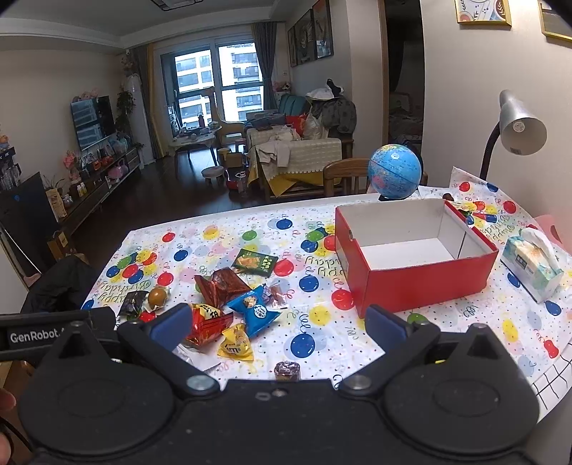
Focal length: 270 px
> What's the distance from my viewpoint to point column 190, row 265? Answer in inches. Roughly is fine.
23 in
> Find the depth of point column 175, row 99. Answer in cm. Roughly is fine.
422 cm
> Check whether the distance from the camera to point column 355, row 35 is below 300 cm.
Yes
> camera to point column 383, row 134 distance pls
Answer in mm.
2175 mm
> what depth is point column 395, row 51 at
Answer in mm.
3659 mm
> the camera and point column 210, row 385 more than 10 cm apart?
No
